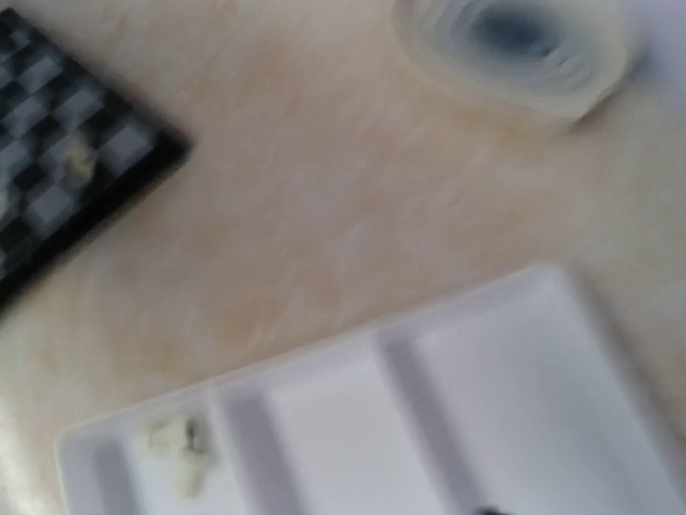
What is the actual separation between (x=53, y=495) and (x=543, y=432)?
0.26 m

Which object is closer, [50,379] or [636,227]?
[50,379]

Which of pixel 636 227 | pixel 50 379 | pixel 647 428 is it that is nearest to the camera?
pixel 647 428

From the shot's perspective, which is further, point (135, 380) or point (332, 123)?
point (332, 123)

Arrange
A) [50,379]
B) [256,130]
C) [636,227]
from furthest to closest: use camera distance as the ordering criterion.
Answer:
[256,130] → [636,227] → [50,379]

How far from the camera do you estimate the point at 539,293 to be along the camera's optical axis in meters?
0.30

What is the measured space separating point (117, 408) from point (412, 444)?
159 millimetres

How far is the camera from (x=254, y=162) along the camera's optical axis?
14.06 inches

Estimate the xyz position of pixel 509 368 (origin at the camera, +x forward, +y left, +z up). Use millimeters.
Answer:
(281, -92, -59)

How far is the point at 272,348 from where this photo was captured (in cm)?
29.4

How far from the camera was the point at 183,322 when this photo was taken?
0.30 metres

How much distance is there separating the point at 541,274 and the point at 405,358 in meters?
0.10

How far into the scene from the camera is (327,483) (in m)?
0.26

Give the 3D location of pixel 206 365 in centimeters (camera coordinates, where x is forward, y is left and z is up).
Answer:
(29.1, 7.2, -5.9)

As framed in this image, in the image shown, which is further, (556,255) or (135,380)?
(556,255)

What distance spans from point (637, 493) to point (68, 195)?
0.37m

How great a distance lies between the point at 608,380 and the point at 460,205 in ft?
0.44

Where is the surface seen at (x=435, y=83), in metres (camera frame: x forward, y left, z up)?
(0.382, -0.071, 0.126)

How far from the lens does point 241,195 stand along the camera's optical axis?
1.131 ft

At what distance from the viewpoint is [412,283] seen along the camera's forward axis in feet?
1.01

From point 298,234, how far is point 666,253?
230 millimetres

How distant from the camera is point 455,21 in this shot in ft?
1.34

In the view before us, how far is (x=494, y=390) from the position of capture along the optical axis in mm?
276
